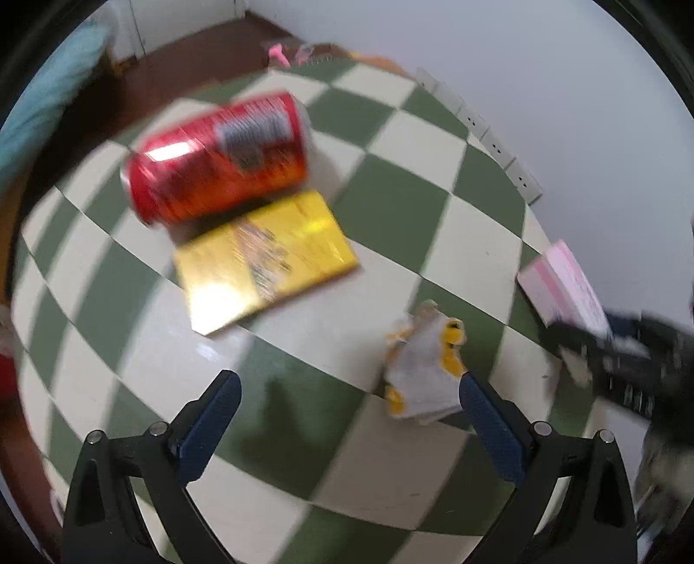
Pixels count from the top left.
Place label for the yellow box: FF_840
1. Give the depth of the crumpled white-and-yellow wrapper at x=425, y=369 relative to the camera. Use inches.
6.1 in.
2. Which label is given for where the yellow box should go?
The yellow box should go to FF_840.
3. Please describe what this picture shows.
A gripper reaches over a green and white checked tabletop holding a red can, a yellow box and a crumpled white and yellow item, with a dark robotic hand near a pink and white object on the right.
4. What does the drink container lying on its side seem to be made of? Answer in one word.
Metal
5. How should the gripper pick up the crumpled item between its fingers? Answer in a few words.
Close gently around its sides
